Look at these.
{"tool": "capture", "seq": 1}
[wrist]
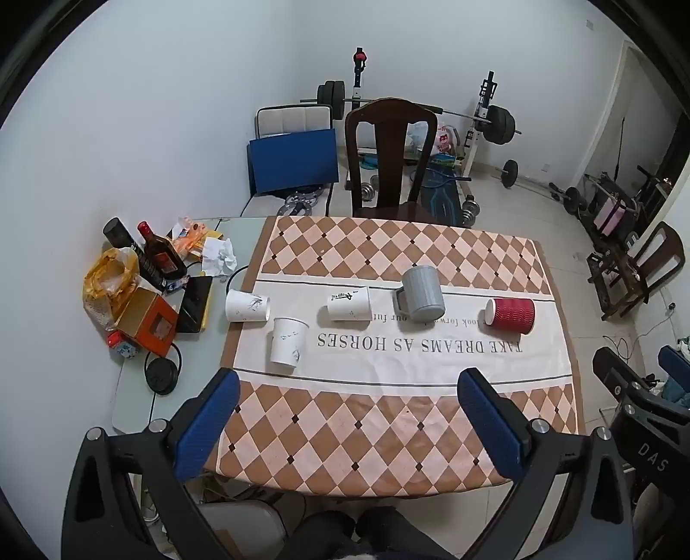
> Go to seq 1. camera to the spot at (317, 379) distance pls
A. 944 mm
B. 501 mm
B
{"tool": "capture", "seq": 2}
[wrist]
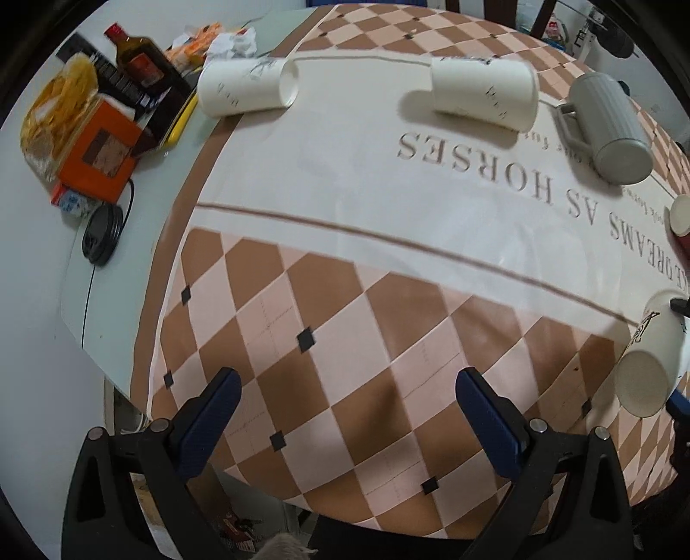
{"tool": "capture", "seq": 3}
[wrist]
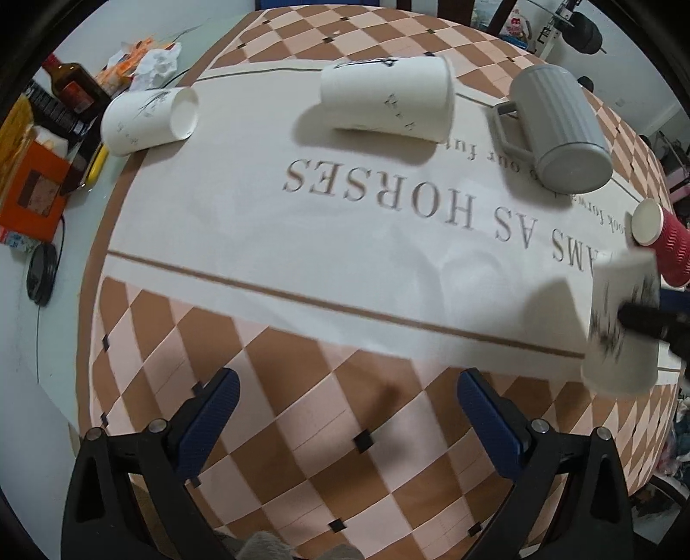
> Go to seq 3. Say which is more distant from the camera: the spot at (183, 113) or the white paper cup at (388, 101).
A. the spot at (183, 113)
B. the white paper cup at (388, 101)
A
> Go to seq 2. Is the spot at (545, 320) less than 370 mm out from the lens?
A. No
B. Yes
B
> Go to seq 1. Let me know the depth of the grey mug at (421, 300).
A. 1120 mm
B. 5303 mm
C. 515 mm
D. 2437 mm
C
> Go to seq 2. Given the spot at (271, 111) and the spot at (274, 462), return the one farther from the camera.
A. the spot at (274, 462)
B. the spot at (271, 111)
B
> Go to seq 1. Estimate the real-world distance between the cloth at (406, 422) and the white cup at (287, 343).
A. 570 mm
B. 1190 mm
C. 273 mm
C
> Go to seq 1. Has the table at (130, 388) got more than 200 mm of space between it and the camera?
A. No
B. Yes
B
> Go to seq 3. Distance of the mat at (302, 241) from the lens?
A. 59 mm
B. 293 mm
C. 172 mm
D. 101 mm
C
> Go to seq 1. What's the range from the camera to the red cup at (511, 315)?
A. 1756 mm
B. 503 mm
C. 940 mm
B
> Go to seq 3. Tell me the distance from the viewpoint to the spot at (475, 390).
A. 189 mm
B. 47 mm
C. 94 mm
C
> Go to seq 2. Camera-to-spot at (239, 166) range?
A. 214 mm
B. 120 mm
A
